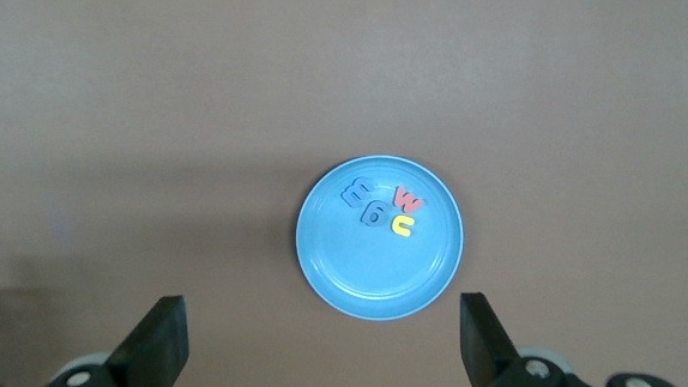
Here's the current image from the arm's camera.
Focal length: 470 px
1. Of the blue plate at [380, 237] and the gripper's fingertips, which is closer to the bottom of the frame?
the gripper's fingertips
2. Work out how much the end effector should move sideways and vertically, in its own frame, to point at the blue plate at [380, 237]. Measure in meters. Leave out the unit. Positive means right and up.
0.046, -0.116
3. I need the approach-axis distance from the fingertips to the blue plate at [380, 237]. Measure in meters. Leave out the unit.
0.391
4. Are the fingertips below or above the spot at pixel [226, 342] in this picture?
above
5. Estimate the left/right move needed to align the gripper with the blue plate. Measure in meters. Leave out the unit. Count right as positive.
0.046
